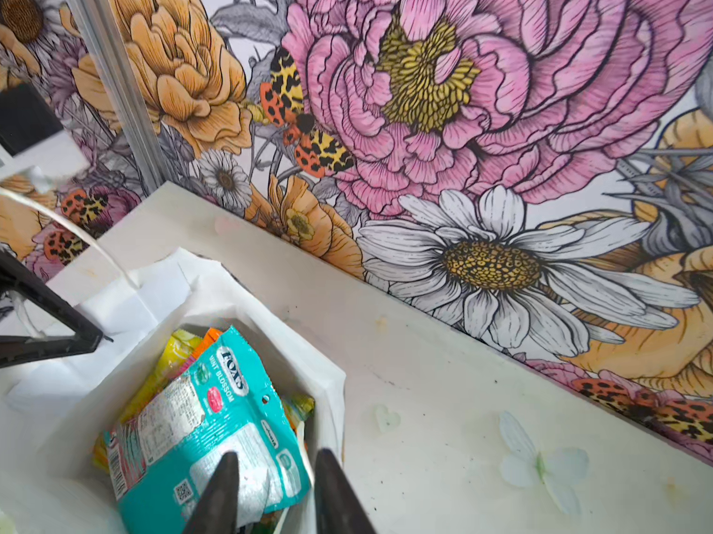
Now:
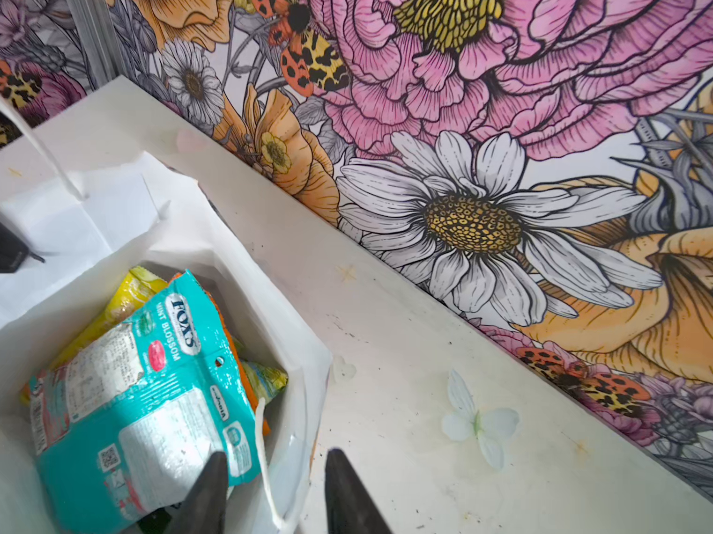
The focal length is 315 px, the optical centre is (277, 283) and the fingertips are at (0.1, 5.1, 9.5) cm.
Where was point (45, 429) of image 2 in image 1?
[124, 475]
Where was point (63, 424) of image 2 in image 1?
[140, 468]
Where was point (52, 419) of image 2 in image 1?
[129, 465]
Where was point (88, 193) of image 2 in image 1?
[141, 283]
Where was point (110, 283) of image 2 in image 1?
[158, 347]
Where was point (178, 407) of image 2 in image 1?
[238, 440]
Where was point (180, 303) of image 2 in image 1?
[228, 354]
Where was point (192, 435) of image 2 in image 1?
[251, 463]
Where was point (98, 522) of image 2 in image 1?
out of view
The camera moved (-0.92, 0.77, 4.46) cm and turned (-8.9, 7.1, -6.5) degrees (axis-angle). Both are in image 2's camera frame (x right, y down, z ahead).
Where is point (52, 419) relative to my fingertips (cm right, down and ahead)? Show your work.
Same point in image 1: (129, 465)
Lens distortion: small, but non-square pixels can throw off triangulation
Estimated depth: about 22.2 cm
Right of the camera: about -15.9 cm
Down from the camera: about 8.9 cm
Offset = (right, down, depth) - fingertips = (-15.9, 8.9, 22.2) - (0.1, 5.1, 9.5) = (-16.0, 3.8, 12.7) cm
Between the fingers? no
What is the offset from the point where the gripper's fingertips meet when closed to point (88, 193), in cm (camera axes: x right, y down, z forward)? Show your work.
Same point in image 1: (141, 283)
Lens distortion: small, but non-square pixels can throw off triangulation
Estimated depth: about 17.7 cm
Right of the camera: about -10.6 cm
Down from the camera: about -4.7 cm
Offset = (right, down, depth) - fingertips = (-10.6, -4.7, 17.7) - (0.1, 5.1, 9.5) = (-10.7, -9.8, 8.2) cm
Between the fingers? no
